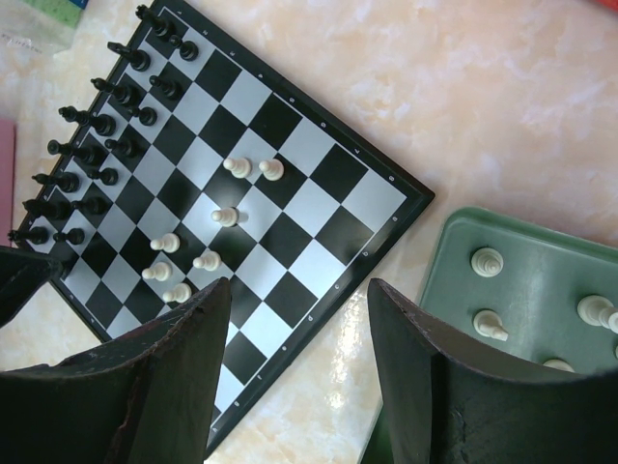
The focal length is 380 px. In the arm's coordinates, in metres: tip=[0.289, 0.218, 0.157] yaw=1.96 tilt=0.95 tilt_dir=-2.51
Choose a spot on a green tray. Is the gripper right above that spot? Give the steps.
Green tray: pixel (552, 270)
Spot straight below the gripper: (356, 270)
Offset right in the picture ≈ 0.127 m
Offset up in the picture ≈ 0.002 m
Picture right, in the arm's axes = (cos(yaw), sin(yaw)) = (cos(1.96), sin(1.96)) = (-0.379, 0.925)
Picture up, in the arm's axes = (-sin(yaw), cos(yaw)) = (-0.925, -0.379)
Move = offset right · picture right + offset up · picture up = 0.127 · (-0.379, 0.925) + 0.002 · (-0.925, -0.379) = (-0.050, 0.117) m
Goal = tip + move = (0.289, 0.218) + (-0.050, 0.117) = (0.239, 0.335) m
Distance to move = √((-0.050)² + 0.117²) = 0.127 m
Lined up (within 0.02 m)? 0.127 ≥ 0.02, so no
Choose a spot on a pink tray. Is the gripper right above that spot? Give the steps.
Pink tray: pixel (7, 128)
Spot straight below the gripper: (356, 270)
Offset right in the picture ≈ -0.356 m
Offset up in the picture ≈ 0.135 m
Picture right, in the arm's axes = (cos(yaw), sin(yaw)) = (cos(1.96), sin(1.96)) = (-0.379, 0.925)
Picture up, in the arm's axes = (-sin(yaw), cos(yaw)) = (-0.925, -0.379)
Move = offset right · picture right + offset up · picture up = -0.356 · (-0.379, 0.925) + 0.135 · (-0.925, -0.379) = (0.010, -0.380) m
Goal = tip + move = (0.289, 0.218) + (0.010, -0.380) = (0.299, -0.162) m
Distance to move = √(0.010² + (-0.380)²) = 0.380 m
Lined up (within 0.02 m)? 0.380 ≥ 0.02, so no
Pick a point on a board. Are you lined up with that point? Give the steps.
Board: pixel (314, 231)
Spot straight below the gripper: (356, 270)
Offset right in the picture ≈ -0.031 m
Offset up in the picture ≈ 0.028 m
Picture right, in the arm's axes = (cos(yaw), sin(yaw)) = (cos(1.96), sin(1.96)) = (-0.379, 0.925)
Picture up, in the arm's axes = (-sin(yaw), cos(yaw)) = (-0.925, -0.379)
Move = offset right · picture right + offset up · picture up = -0.031 · (-0.379, 0.925) + 0.028 · (-0.925, -0.379) = (-0.014, -0.039) m
Goal = tip + move = (0.289, 0.218) + (-0.014, -0.039) = (0.275, 0.179) m
Distance to move = √((-0.014)² + (-0.039)²) = 0.041 m
Lined up (within 0.02 m)? 0.041 ≥ 0.02, so no
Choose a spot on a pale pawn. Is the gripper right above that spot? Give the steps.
Pale pawn: pixel (238, 166)
Spot straight below the gripper: (356, 270)
Offset right in the picture ≈ -0.085 m
Offset up in the picture ≈ 0.075 m
Picture right, in the arm's axes = (cos(yaw), sin(yaw)) = (cos(1.96), sin(1.96)) = (-0.379, 0.925)
Picture up, in the arm's axes = (-sin(yaw), cos(yaw)) = (-0.925, -0.379)
Move = offset right · picture right + offset up · picture up = -0.085 · (-0.379, 0.925) + 0.075 · (-0.925, -0.379) = (-0.037, -0.107) m
Goal = tip + move = (0.289, 0.218) + (-0.037, -0.107) = (0.252, 0.111) m
Distance to move = √((-0.037)² + (-0.107)²) = 0.113 m
Lined up (within 0.02 m)? 0.113 ≥ 0.02, so no
